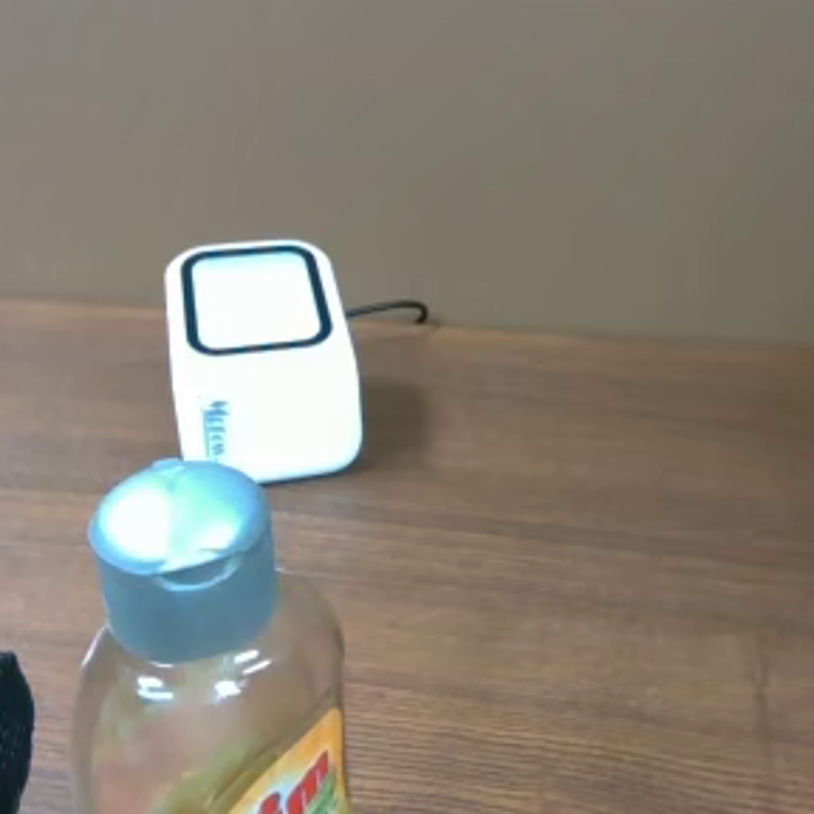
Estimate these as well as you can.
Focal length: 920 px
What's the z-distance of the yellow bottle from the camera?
0.162 metres.
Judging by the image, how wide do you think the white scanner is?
0.087 metres.
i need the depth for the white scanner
0.469 metres.
